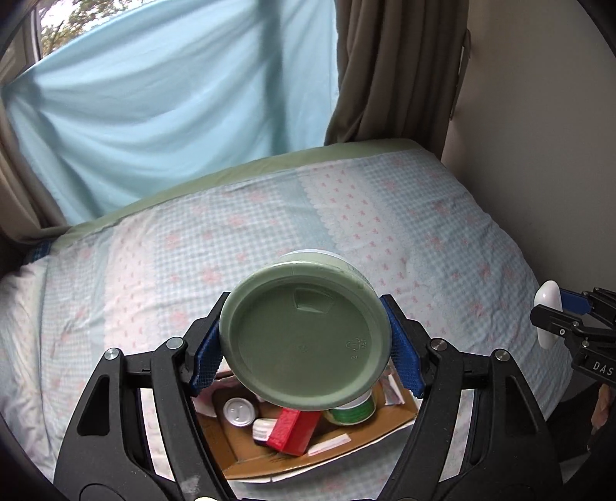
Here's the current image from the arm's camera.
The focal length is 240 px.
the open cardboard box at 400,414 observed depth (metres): 0.262
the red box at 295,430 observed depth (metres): 0.244
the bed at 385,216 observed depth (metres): 0.573
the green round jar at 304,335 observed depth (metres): 0.081
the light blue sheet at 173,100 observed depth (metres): 0.613
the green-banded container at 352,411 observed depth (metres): 0.262
